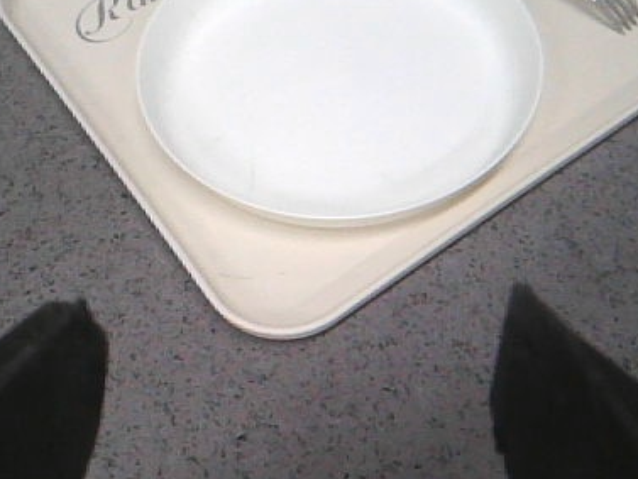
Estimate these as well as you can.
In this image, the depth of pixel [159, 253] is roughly 34.3 cm.
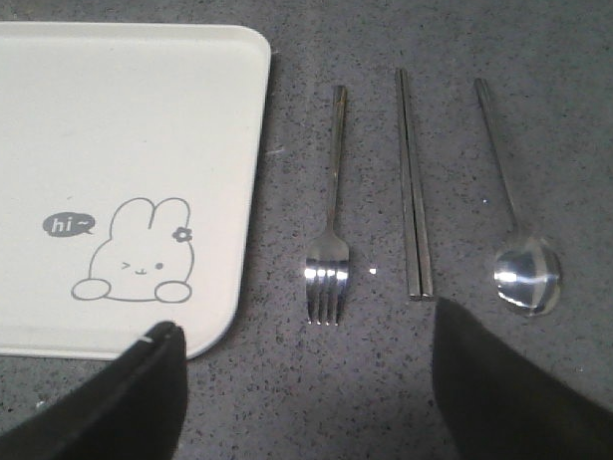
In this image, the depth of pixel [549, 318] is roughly 26.5 cm.
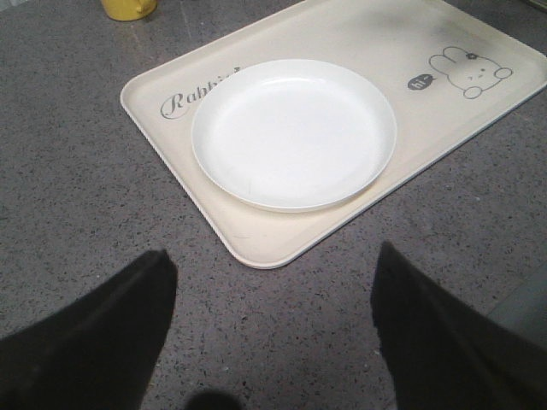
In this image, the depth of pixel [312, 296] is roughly 30.3 cm.
